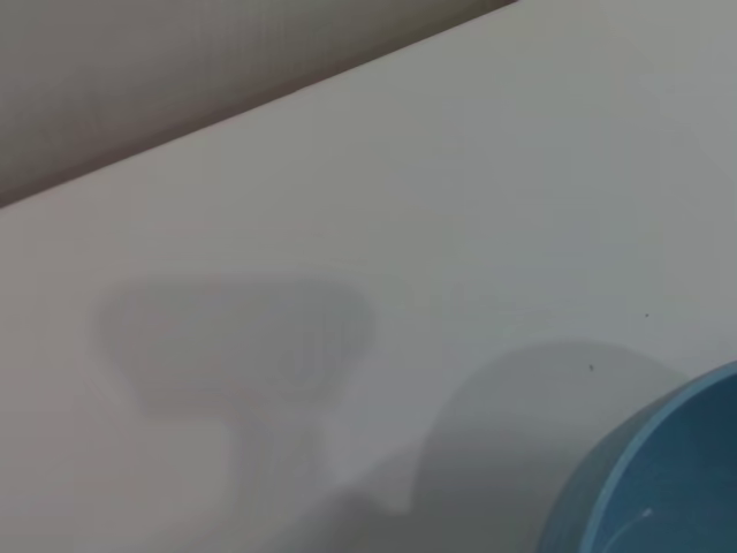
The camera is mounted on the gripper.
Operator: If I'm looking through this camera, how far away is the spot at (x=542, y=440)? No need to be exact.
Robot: 27 cm
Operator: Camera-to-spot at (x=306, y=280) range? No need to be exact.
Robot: 29 cm
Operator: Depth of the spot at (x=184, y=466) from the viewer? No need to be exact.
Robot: 25 cm
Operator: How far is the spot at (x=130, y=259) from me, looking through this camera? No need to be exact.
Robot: 29 cm
